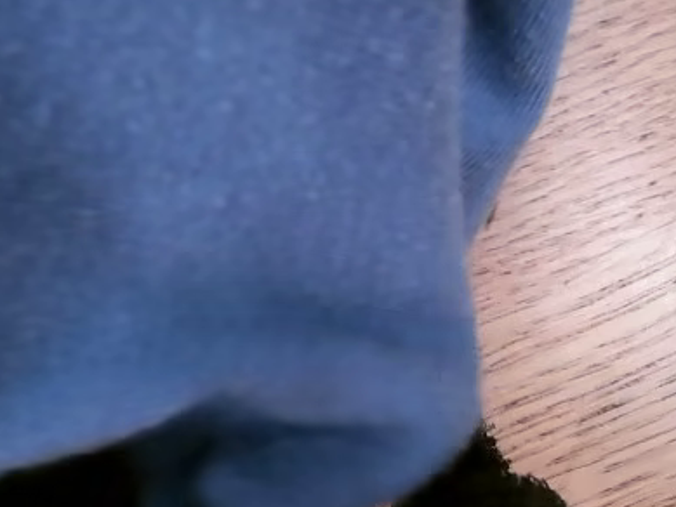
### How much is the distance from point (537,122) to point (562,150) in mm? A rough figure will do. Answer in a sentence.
distance from point (537,122) to point (562,150) is roughly 6 mm

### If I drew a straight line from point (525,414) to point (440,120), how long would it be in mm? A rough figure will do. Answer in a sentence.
The direct distance between point (525,414) and point (440,120) works out to 53 mm.

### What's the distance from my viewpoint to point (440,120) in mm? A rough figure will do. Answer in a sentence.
In this image, the depth of point (440,120) is roughly 94 mm.

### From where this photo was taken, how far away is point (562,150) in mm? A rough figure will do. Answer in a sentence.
The camera is separated from point (562,150) by 97 mm.

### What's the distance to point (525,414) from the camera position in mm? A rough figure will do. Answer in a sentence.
Seen from the camera, point (525,414) lies at a depth of 103 mm.

